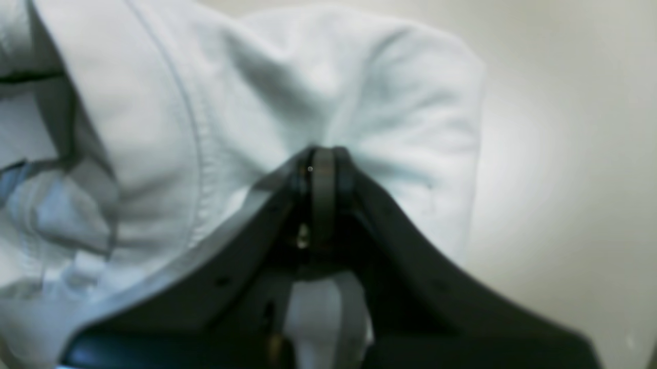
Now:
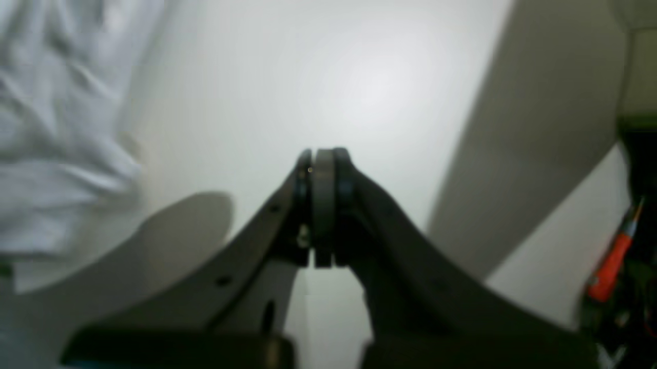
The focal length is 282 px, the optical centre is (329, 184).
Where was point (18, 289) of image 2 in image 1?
out of view
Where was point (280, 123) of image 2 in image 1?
[511, 218]
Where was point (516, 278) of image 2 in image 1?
out of view
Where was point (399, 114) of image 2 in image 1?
[640, 205]
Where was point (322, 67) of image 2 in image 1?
[556, 154]
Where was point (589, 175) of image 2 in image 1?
out of view
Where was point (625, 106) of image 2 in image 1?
out of view
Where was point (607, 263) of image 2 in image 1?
out of view
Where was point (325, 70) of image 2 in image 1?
[560, 157]
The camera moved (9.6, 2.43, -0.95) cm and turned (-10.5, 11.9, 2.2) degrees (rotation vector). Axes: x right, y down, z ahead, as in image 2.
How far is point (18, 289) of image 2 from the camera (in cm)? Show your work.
Match in image 1: out of view, so can't triangulate
Estimated depth ~ 14.0 cm
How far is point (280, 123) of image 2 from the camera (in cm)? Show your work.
Match in image 1: (511, 218)
Lens distortion: small
Corrected for the turn = (511, 218) rotated by (10.5, -11.9, -2.2) degrees = (437, 160)
Parallax in x = 437 - 280 = 157 px
Pixels from centre = 437 - 329 = 108 px
Depth = (focal length * move right - pixels from centre * move ahead) / parallax = (282 * 9.6 - 108 * (-0.95)) / 157 = (2707.2 - (-102.6)) / 157 = 2809.8 / 157 = 17.9 cm
